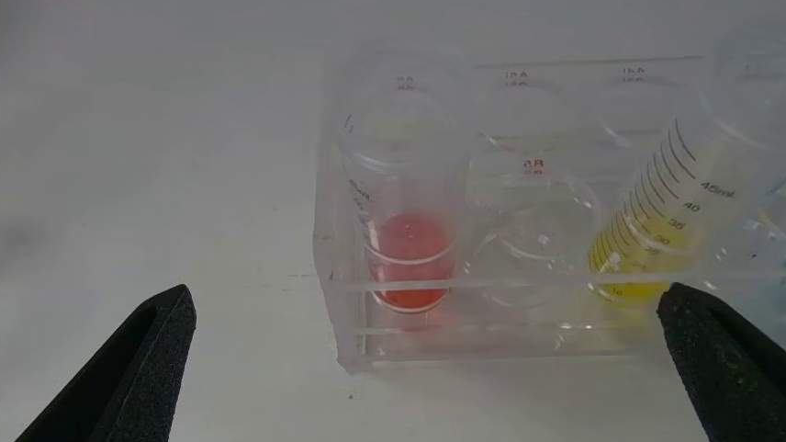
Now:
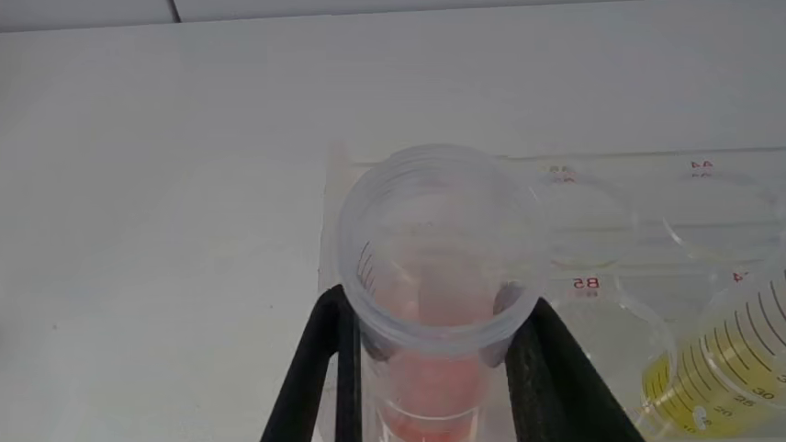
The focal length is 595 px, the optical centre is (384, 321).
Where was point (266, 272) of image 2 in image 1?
[270, 183]
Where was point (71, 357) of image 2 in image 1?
[102, 255]
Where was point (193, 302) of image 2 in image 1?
[207, 209]
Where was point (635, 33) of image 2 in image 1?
out of view
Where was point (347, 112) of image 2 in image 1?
[341, 43]
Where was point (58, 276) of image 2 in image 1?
[86, 187]
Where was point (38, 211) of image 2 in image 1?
[64, 131]
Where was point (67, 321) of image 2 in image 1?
[97, 225]
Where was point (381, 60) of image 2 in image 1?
out of view
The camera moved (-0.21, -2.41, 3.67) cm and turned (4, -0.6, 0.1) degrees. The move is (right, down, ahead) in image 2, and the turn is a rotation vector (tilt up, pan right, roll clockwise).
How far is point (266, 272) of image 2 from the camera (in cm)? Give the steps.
In image 1: (270, 183)
Lens distortion: small
Corrected for the turn = (270, 183) rotated by (-4, 0.6, -0.1) degrees = (278, 227)
Disparity in y = 227 - 272 = -45 px
Pixels from centre = 227 - 321 = -94 px
Depth = (focal length * move down - pixels from centre * move ahead) / disparity = (595 * (-2.41) - (-94) * 3.67) / (-45) = (-1433.95 - (-344.98)) / (-45) = -1088.97 / (-45) = 24.2 cm
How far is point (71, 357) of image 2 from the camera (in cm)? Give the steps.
In image 1: (102, 255)
Lens distortion: small
Corrected for the turn = (102, 255) rotated by (-4, 0.6, -0.1) degrees = (111, 297)
Disparity in y = 297 - 357 = -60 px
Pixels from centre = 297 - 321 = -24 px
Depth = (focal length * move down - pixels from centre * move ahead) / disparity = (595 * (-2.41) - (-24) * 3.67) / (-60) = (-1433.95 - (-88.08)) / (-60) = -1345.87 / (-60) = 22.4 cm
